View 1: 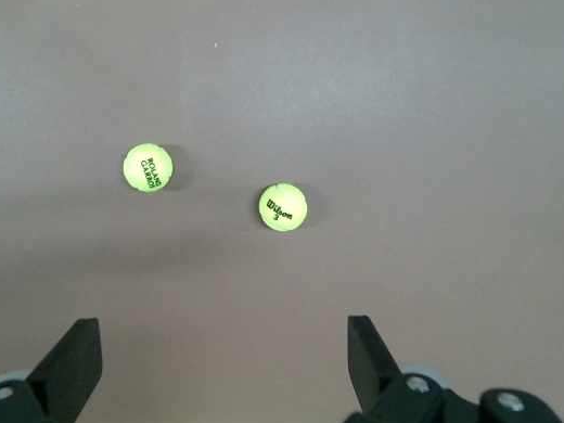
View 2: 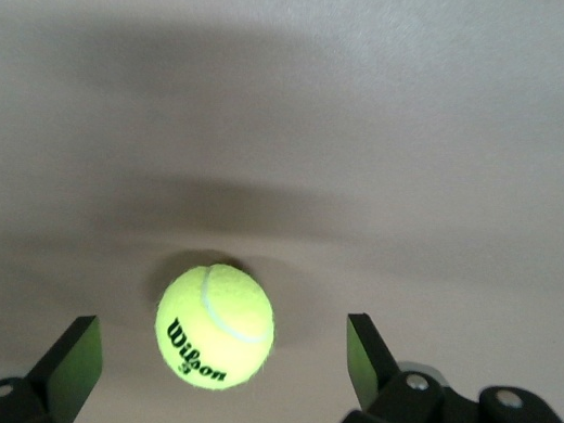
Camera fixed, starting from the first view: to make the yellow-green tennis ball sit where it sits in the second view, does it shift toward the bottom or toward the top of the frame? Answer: toward the bottom
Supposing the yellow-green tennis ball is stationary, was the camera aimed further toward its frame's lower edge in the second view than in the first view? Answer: no
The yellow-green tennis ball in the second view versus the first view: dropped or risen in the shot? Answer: dropped
